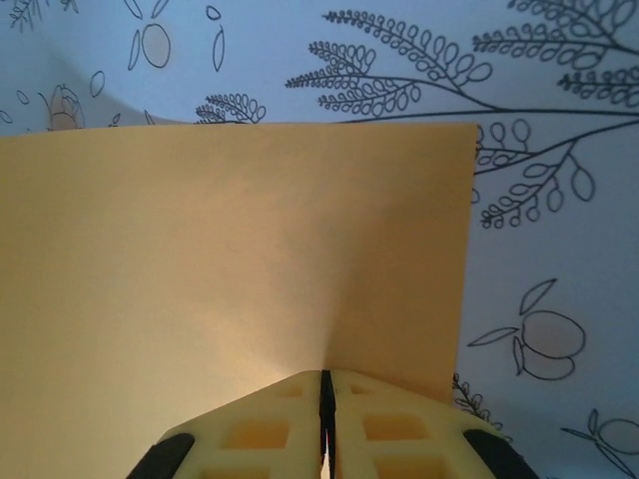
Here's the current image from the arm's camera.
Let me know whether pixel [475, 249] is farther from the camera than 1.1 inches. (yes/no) yes
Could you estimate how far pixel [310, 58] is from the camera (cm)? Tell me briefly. The range from the camera to pixel [310, 58] is 7.0 centimeters.
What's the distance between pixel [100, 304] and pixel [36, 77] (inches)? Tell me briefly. The distance of pixel [100, 304] from pixel [36, 77] is about 2.7 inches.
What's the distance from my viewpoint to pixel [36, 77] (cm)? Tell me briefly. The camera sees pixel [36, 77] at a depth of 11.4 centimeters.
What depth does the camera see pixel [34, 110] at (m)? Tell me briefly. In this image, the depth of pixel [34, 110] is roughly 0.120 meters.
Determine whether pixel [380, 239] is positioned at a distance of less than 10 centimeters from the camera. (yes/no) yes
